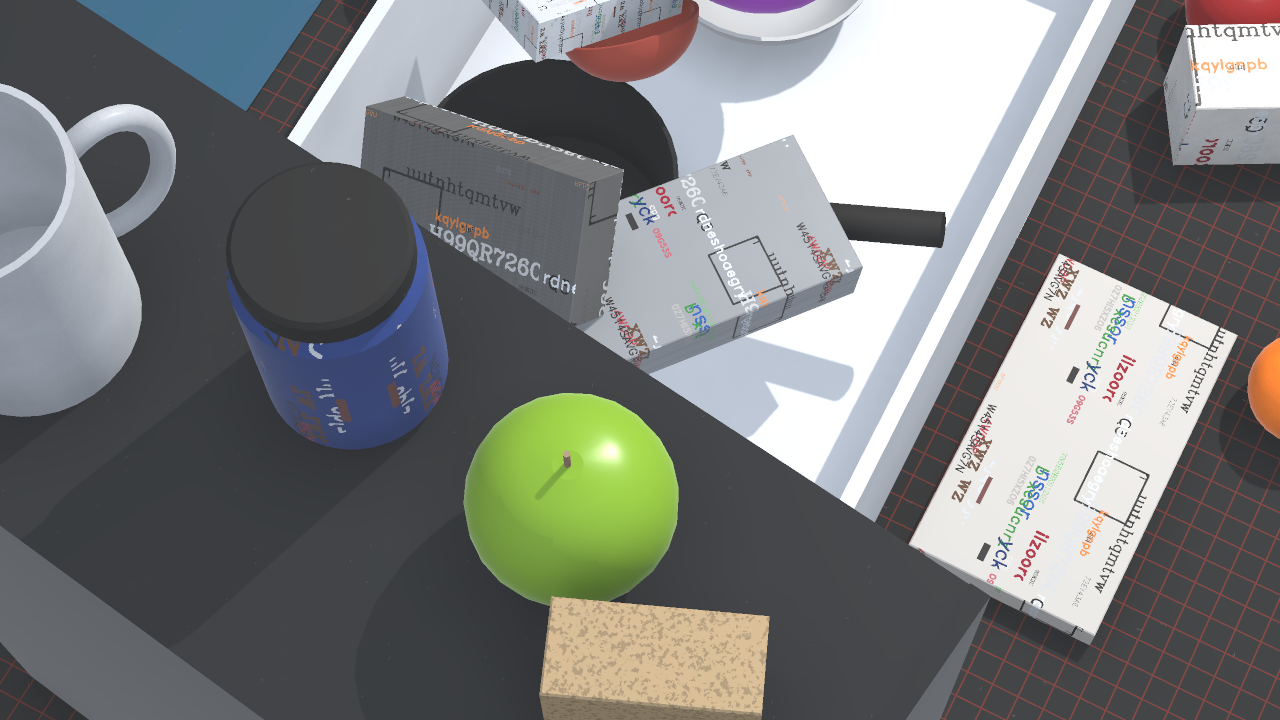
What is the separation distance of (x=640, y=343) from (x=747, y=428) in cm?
14.9

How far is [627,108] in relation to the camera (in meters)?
1.496

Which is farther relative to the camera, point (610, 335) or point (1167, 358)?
point (1167, 358)

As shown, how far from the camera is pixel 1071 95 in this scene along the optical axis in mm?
1444

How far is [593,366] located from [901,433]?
480 mm

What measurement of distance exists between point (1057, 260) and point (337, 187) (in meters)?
0.788

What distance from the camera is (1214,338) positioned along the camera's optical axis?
148.4cm

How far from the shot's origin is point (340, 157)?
1.447 m

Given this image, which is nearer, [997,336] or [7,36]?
[7,36]

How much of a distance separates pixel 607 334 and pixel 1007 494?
0.279 m

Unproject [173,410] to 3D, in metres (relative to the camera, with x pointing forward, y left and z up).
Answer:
(0.903, 0.182, -0.020)

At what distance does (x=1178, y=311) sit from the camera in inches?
58.72

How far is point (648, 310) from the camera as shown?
1368mm

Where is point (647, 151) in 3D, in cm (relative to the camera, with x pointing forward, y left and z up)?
(151.7, -0.5, 13.7)

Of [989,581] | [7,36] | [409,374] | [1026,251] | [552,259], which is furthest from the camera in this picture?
[1026,251]

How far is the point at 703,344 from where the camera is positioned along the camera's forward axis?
4.558 feet

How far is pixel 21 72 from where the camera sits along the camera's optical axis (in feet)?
3.167
